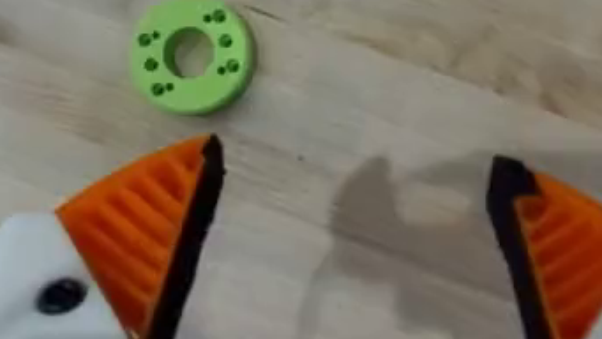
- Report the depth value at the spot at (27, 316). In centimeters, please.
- 14.8 cm
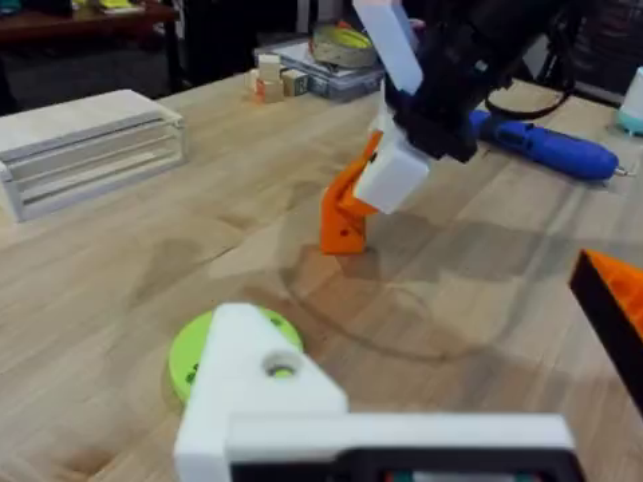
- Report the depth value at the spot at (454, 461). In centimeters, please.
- 8.3 cm
